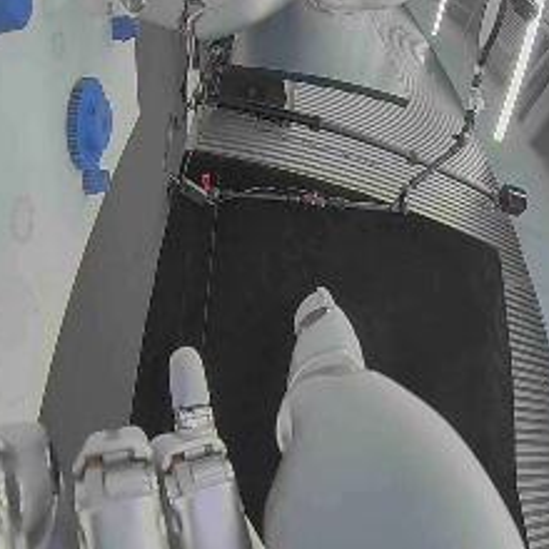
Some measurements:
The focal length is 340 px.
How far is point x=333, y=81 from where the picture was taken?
Approximately 67.2 cm.
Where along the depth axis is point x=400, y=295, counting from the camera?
Approximately 124.1 cm.
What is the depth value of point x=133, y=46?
Approximately 35.0 cm.
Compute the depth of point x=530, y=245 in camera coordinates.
Approximately 191.6 cm.
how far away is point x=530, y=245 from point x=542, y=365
Approximately 72.0 cm.
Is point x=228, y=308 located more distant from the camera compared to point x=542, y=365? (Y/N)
N.
